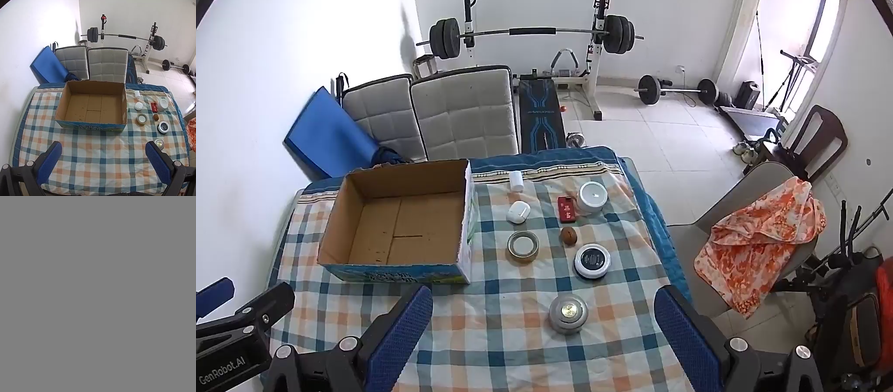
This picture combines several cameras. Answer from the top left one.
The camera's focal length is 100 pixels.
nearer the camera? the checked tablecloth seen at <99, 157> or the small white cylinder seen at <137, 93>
The checked tablecloth is closer to the camera.
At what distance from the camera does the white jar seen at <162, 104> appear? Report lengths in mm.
Somewhere near 537 mm.
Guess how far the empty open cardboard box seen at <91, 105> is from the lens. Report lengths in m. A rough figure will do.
The empty open cardboard box seen at <91, 105> sits about 0.56 m away.
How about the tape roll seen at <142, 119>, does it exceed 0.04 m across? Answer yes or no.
yes
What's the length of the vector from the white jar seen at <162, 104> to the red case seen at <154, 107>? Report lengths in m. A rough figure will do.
Roughly 0.06 m in a straight line.
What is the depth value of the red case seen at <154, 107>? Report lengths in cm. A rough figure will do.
Around 55 cm.
